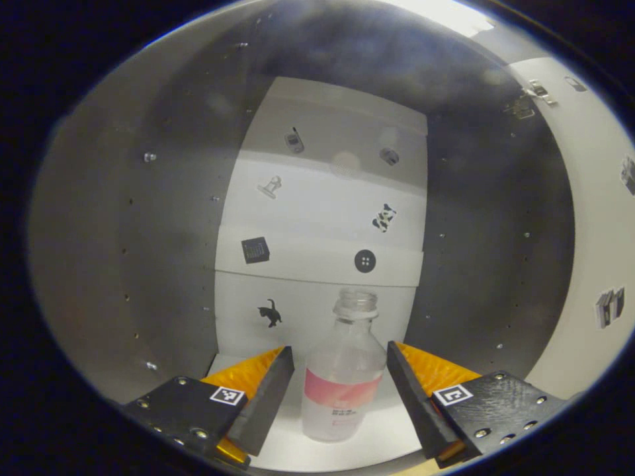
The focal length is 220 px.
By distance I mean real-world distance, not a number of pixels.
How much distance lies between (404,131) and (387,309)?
1.384 feet

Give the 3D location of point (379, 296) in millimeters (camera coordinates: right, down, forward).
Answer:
(107, 118, 347)

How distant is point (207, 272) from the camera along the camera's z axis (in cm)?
26.3

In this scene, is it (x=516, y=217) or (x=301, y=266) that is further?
(x=301, y=266)

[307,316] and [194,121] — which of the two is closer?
[194,121]

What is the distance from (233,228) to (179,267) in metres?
0.133

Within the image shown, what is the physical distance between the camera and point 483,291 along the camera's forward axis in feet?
0.694

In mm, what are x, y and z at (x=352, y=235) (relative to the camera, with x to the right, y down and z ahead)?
(58, -4, 341)

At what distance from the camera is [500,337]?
0.158 m

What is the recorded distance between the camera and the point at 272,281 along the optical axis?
1.024 ft

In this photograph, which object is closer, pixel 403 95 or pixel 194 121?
pixel 194 121

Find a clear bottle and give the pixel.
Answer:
(342, 377)

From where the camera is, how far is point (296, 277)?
0.319m

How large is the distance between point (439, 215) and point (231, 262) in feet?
1.194

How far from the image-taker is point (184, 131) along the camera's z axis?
131 mm

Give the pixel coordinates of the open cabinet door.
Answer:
(599, 238)

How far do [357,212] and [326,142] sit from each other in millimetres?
155

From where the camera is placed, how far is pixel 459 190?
0.949 ft

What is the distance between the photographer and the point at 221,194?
0.930ft
